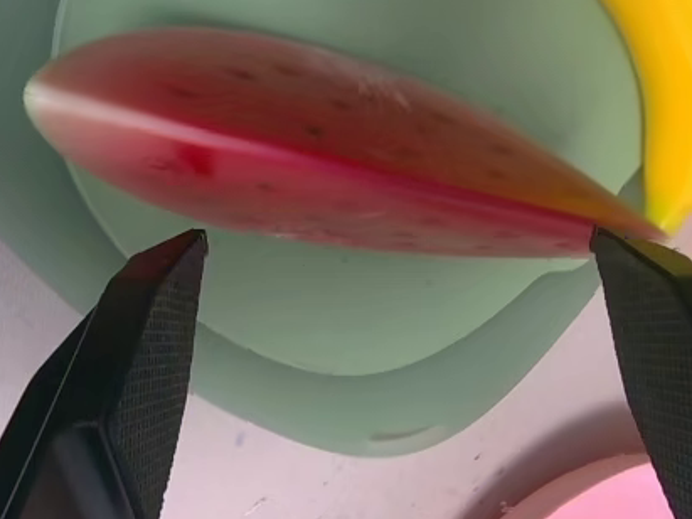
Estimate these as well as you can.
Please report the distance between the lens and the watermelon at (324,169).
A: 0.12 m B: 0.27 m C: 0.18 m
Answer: A: 0.12 m
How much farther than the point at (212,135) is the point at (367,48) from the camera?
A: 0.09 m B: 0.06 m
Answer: B: 0.06 m
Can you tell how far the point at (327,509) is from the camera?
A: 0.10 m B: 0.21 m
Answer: B: 0.21 m
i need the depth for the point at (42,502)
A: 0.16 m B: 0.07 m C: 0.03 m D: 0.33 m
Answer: B: 0.07 m
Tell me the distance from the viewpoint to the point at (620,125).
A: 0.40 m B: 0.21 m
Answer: B: 0.21 m
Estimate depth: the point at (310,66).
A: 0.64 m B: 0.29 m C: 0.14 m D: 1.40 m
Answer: C: 0.14 m
